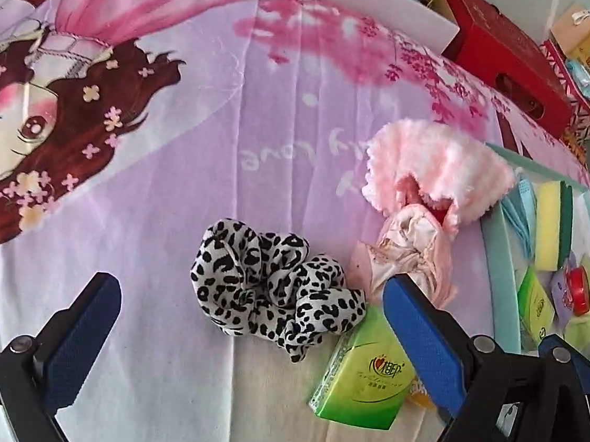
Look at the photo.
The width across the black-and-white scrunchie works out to 52 millimetres.
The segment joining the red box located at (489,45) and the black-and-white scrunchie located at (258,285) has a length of 506 millimetres.
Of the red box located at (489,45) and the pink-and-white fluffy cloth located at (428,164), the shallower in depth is the pink-and-white fluffy cloth.
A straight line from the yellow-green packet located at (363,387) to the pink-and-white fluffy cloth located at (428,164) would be 130 millimetres long.
